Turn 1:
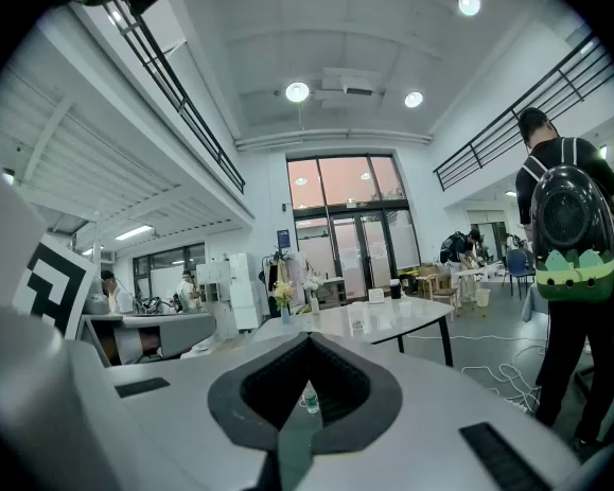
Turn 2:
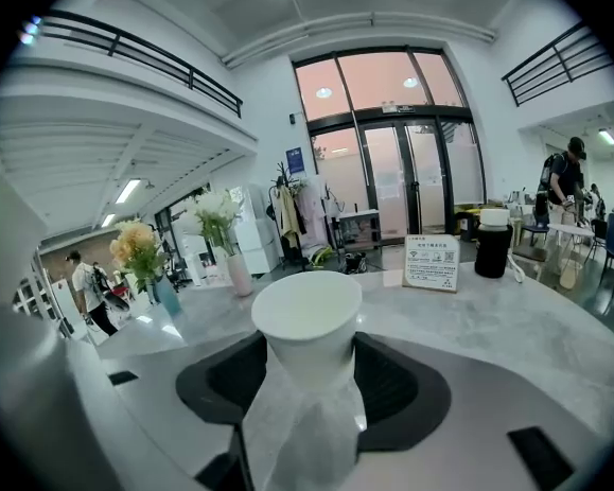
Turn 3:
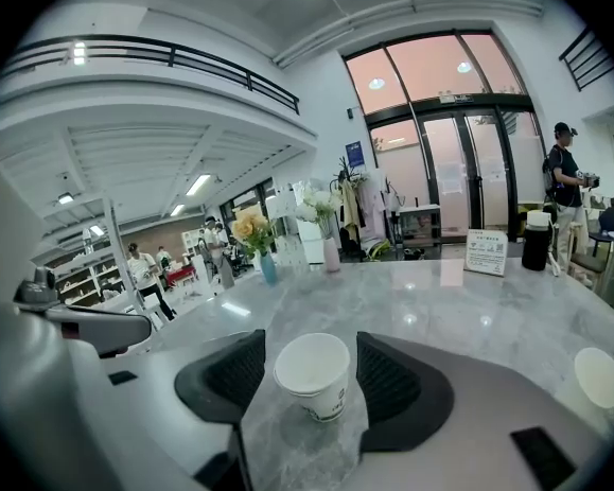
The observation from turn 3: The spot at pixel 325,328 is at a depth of 0.30m.
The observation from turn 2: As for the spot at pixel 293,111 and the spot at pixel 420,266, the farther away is the spot at pixel 293,111.
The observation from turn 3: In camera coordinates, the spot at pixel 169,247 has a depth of 4.48m.
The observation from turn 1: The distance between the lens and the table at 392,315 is 0.83m.
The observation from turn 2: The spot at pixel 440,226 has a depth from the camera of 2.65m.
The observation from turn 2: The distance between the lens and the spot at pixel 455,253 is 0.25m.
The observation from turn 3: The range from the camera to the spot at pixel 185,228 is 4.91m.
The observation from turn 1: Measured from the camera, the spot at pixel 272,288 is 3.64m away.
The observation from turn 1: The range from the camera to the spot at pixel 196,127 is 1.94m.
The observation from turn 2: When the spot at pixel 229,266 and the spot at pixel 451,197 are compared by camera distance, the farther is the spot at pixel 451,197.
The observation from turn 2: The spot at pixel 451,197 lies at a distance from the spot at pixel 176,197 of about 6.61m.
